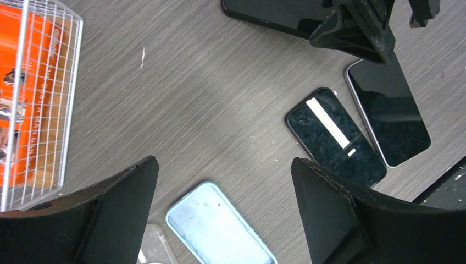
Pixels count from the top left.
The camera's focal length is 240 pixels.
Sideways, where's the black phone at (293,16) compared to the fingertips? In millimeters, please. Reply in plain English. Measured sideways from the fingers, the position of the black phone at (293,16) is 76 millimeters to the right.
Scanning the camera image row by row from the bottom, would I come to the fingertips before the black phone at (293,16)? Yes.
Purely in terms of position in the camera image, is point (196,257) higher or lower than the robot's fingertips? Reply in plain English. In the camera image, point (196,257) appears lower than the robot's fingertips.
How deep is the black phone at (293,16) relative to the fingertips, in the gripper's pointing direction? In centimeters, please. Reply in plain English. The approach depth from the fingertips to the black phone at (293,16) is about 20.3 centimeters.
